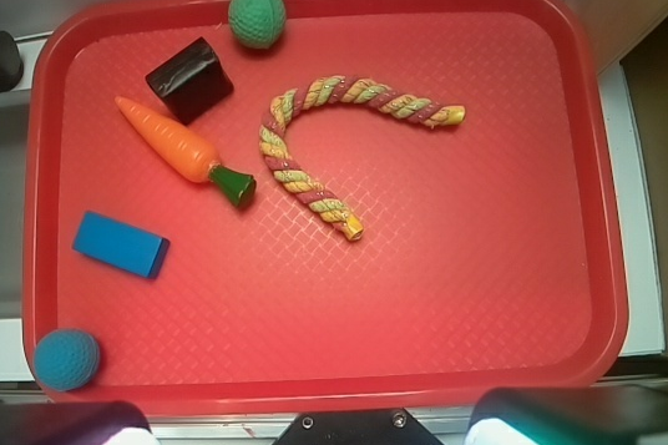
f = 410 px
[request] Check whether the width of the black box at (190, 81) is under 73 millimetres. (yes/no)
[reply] Yes.
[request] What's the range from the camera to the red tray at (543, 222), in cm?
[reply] The camera is 28.4 centimetres from the red tray at (543, 222).
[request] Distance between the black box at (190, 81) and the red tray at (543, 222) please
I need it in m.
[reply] roughly 0.262 metres
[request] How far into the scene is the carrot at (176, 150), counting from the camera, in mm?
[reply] Around 279 millimetres.
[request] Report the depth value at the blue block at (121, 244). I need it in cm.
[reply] 27.9 centimetres from the camera.
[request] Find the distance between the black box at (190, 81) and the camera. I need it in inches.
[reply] Around 10.5 inches.
